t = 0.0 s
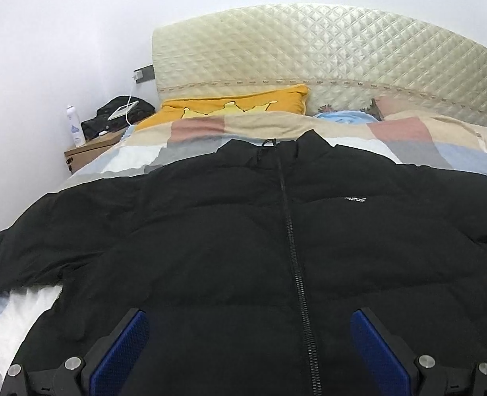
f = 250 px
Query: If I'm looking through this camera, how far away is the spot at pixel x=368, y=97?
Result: Looks like 833 millimeters.
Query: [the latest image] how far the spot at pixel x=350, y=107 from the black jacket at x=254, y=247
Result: Approximately 867 millimeters.
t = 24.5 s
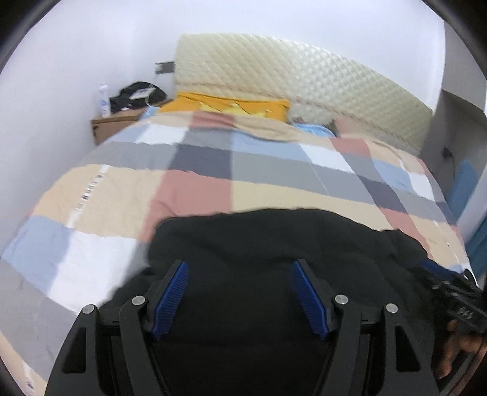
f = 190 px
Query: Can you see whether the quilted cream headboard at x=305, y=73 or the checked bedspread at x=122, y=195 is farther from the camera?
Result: The quilted cream headboard.
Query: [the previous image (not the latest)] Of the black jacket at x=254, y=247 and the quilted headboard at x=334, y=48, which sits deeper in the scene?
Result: The quilted headboard, I'd say.
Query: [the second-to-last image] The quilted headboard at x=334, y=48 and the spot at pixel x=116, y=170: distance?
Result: Best guess: 886 millimeters.
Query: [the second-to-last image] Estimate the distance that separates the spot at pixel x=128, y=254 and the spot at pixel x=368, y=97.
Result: Approximately 978 millimeters.
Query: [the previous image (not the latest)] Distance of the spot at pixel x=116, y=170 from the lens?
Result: 609 millimeters.
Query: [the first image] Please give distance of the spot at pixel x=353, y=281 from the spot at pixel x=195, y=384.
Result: Roughly 157 millimeters in a straight line.
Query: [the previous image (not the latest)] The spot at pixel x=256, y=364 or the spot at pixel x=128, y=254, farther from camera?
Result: The spot at pixel x=128, y=254 is the more distant one.
